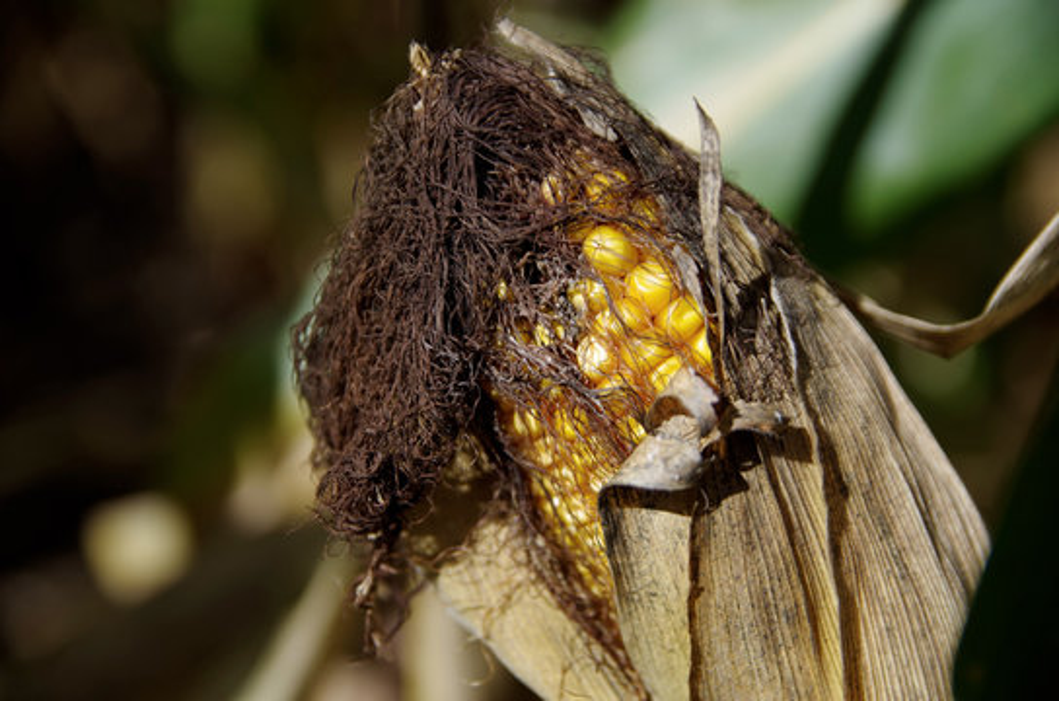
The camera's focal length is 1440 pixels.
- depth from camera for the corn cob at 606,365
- Around 9.1 inches.
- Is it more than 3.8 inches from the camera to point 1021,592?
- Yes.
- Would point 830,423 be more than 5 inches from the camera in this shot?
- Yes.
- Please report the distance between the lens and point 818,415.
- Around 9.0 inches.
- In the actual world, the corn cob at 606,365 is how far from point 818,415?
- Around 1.4 inches.
